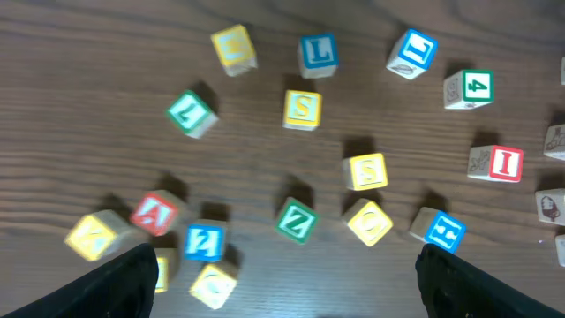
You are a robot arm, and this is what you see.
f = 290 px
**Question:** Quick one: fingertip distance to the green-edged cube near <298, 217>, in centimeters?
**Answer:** 15.8 cm

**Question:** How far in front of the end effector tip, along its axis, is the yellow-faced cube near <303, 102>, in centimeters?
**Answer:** 18.2 cm

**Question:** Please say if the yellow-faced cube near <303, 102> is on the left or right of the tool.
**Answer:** right

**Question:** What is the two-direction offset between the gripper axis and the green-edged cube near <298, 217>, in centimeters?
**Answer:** right 1.3 cm / down 8.5 cm

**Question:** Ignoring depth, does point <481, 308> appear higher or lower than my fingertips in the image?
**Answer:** lower

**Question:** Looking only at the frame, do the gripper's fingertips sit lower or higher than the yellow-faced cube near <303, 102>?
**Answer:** lower

